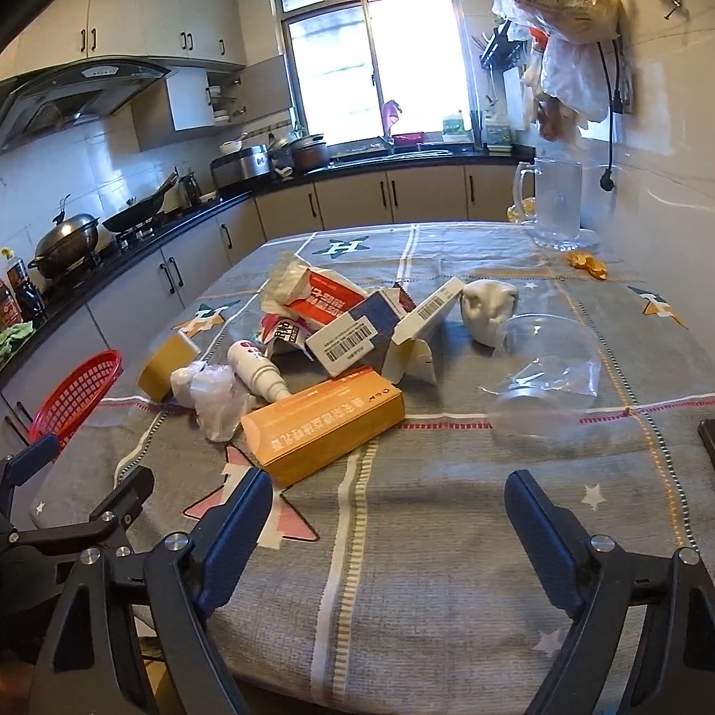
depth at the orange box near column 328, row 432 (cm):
20.7
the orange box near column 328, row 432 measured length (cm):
10.6
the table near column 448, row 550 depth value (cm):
16.2
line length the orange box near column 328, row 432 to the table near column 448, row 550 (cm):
10.1
